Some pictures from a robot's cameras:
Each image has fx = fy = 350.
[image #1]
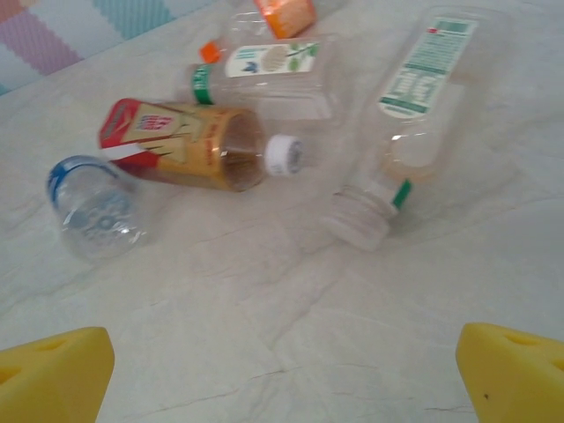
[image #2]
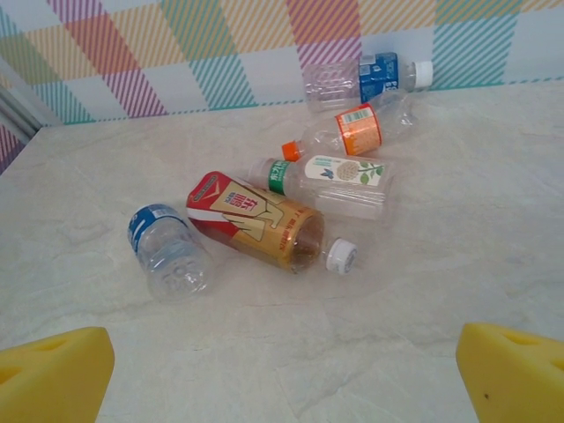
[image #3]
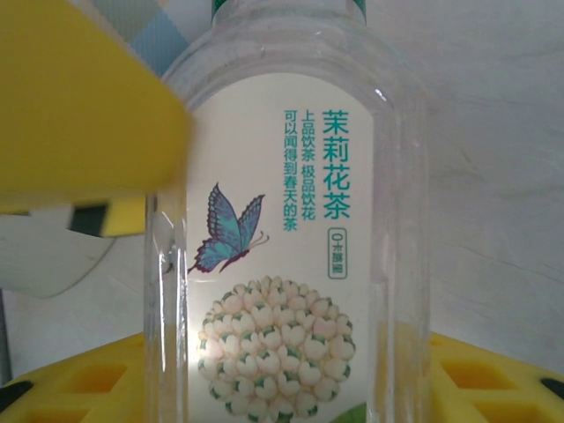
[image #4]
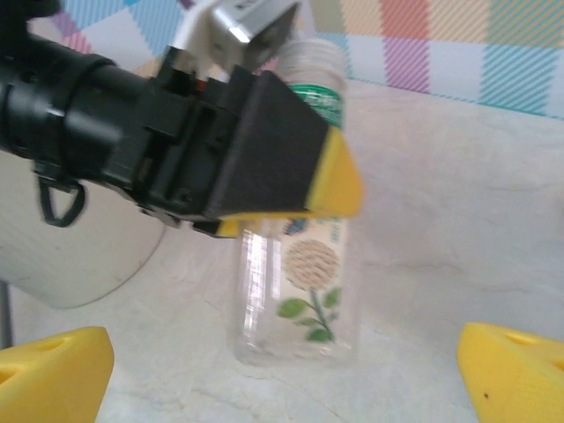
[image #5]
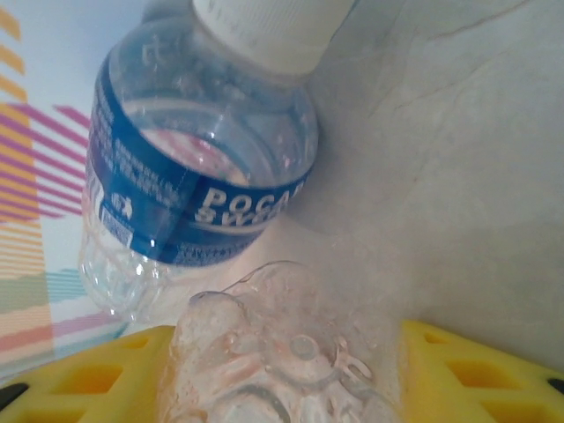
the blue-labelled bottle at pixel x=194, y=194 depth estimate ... 8.0 centimeters
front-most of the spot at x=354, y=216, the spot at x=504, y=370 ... The spot at x=504, y=370
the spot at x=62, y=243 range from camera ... 21.1 centimeters
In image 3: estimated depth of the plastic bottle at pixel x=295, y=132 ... 6.1 centimeters
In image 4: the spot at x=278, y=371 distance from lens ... 32.4 centimeters
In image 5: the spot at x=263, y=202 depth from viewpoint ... 8.8 centimeters
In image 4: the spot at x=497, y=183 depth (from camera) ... 39.9 centimeters
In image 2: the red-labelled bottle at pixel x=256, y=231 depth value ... 32.7 centimeters
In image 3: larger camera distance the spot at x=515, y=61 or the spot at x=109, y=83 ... The spot at x=515, y=61
